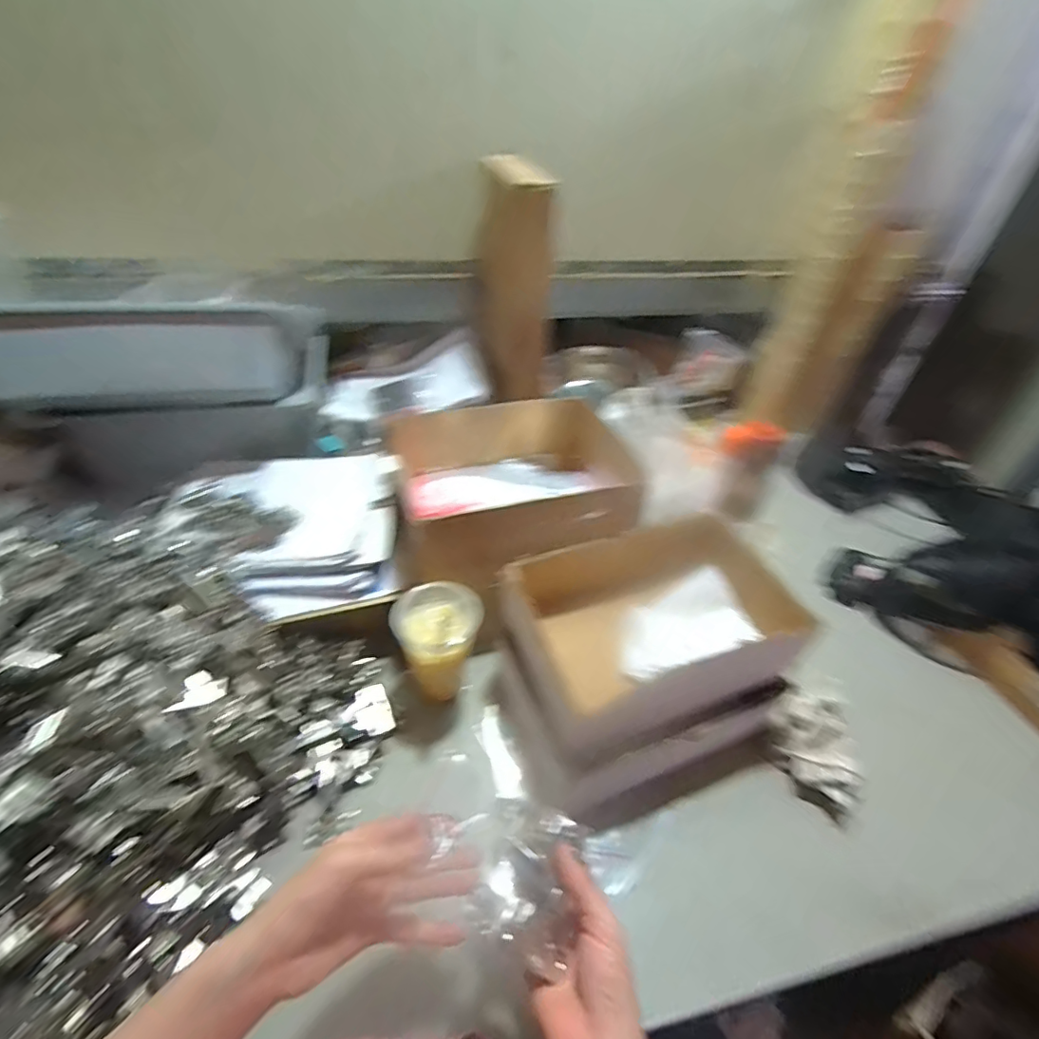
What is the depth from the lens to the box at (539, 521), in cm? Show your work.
Edge pixels: (398, 493), (644, 493)
Real span across the view ~ 35.0 cm
Span in the image = 644 - 398 = 246 px
Focal length ~ 530 px
Depth = focal length * real span / span in the image = 530 * 35.0 / 246 = 75.4 cm
